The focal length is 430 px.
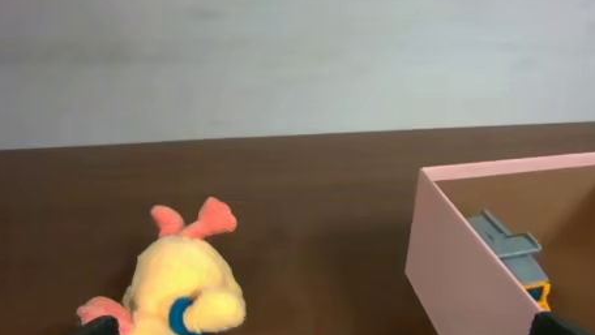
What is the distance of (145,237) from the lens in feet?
1.38

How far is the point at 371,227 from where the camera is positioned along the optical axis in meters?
0.42

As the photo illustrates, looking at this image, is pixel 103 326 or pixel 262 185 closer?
pixel 103 326

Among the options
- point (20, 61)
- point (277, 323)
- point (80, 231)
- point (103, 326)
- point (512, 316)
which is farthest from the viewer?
point (20, 61)

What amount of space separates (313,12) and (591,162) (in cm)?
38.1

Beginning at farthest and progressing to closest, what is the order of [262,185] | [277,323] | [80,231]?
[262,185] > [80,231] > [277,323]

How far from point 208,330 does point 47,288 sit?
180 mm

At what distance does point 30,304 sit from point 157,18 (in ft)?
1.20

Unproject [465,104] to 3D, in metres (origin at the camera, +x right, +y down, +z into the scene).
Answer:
(0.261, -0.097, 0.643)

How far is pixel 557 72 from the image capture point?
63.4 cm

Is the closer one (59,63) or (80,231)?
(80,231)

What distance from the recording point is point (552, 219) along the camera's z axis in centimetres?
35.5

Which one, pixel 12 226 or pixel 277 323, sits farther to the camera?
pixel 12 226

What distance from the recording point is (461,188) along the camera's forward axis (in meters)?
0.32

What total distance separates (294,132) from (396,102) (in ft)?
0.52

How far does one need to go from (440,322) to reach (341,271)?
98mm

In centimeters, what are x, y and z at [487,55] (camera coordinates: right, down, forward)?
(28.2, -16.6, 61.3)

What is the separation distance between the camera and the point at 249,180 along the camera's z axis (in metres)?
0.52

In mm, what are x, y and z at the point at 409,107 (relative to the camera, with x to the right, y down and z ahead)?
(170, -91, 637)

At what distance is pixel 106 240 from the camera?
0.42 m

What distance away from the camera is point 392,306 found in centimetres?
32.4

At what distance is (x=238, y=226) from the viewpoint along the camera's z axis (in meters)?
0.43

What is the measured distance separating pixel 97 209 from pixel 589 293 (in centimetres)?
47.8
